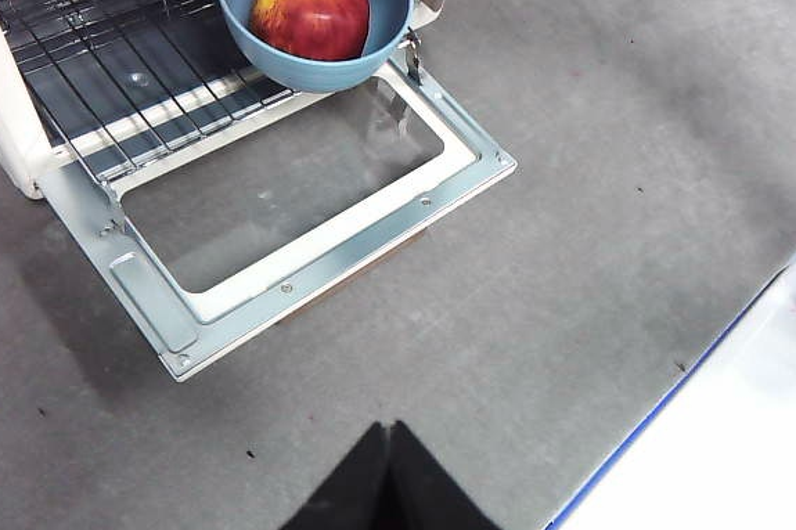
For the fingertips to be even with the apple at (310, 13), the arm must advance 0.336 m.
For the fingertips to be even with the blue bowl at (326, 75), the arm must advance 0.320 m.
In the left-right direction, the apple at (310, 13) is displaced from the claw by 0.052 m left.
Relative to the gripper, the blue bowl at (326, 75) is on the left.
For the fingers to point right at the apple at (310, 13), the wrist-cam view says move up.
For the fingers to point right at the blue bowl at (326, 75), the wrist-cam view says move up.
